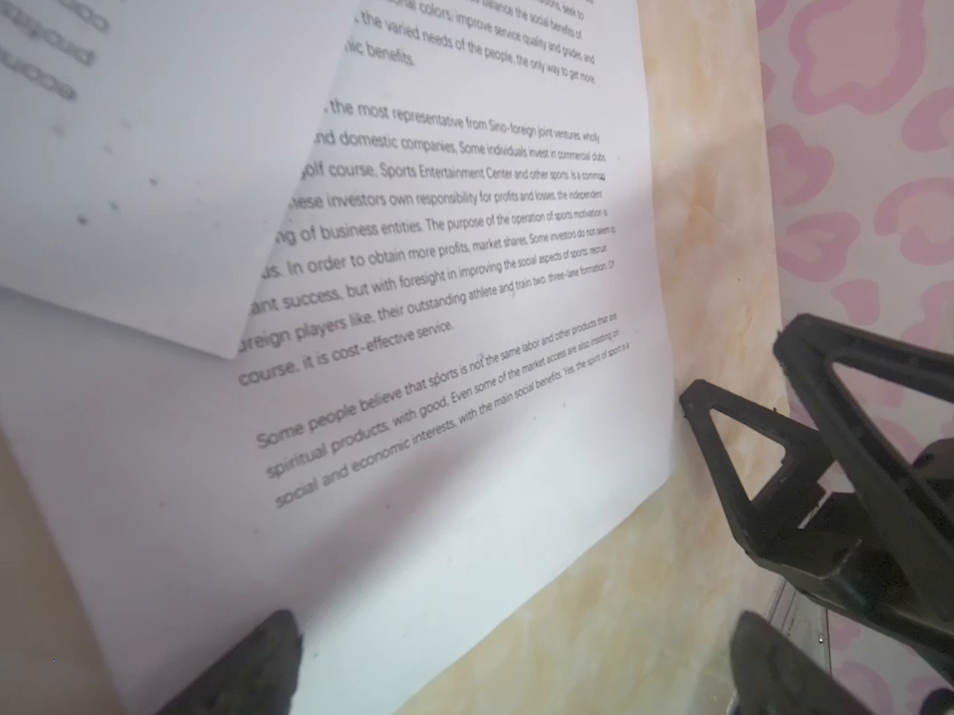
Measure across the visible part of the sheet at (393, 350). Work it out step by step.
Physical span ≈ 19.7 cm
Endpoints: (69, 568), (650, 179)
Span in the image = √((650 - 69)² + (568 - 179)²) = 699 px
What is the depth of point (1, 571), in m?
0.064
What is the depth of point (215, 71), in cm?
7.9
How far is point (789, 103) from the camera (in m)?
0.339
